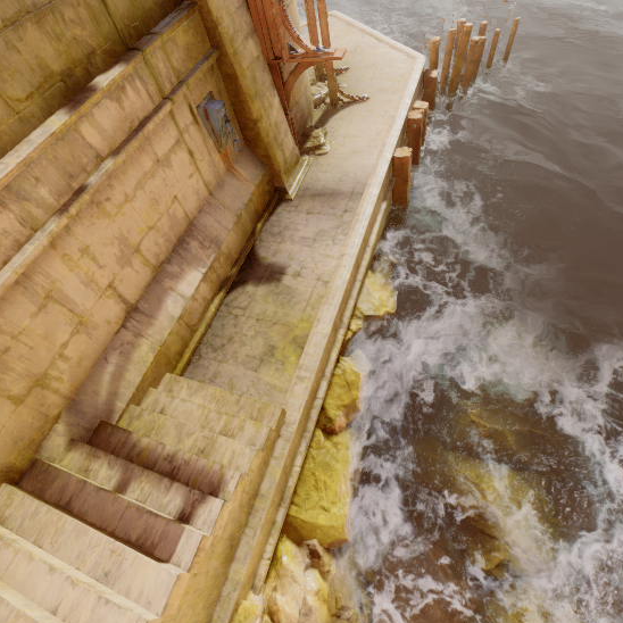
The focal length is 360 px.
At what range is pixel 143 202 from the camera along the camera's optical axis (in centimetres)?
565

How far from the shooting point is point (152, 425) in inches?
210

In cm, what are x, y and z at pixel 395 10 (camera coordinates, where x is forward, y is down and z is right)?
(1933, -1602, 444)

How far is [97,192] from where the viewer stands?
4.88 m

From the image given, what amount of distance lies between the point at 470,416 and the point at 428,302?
10.5ft

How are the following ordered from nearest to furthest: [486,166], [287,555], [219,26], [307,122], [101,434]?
1. [101,434]
2. [287,555]
3. [219,26]
4. [307,122]
5. [486,166]

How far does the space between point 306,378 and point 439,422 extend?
128 inches

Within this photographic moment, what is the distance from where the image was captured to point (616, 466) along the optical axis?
653 cm

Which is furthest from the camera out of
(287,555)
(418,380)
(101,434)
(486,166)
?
(486,166)

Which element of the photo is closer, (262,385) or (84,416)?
(84,416)

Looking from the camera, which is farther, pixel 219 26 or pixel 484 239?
pixel 484 239

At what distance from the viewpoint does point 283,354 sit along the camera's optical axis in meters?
6.39

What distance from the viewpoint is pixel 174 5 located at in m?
5.73

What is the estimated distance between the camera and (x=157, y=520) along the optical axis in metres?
4.07

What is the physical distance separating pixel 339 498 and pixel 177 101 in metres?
7.11

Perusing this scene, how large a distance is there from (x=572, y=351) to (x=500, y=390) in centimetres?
207

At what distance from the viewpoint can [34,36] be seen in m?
4.03

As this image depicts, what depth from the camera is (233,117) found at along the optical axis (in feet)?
24.2

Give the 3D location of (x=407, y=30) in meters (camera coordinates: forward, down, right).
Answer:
(17.82, -13.80, 4.70)

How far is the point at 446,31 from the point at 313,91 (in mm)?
11112

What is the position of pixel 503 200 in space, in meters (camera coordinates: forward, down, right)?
(10.69, -3.24, 5.60)

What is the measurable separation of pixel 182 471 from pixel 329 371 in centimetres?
303

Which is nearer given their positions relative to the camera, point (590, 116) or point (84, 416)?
point (84, 416)
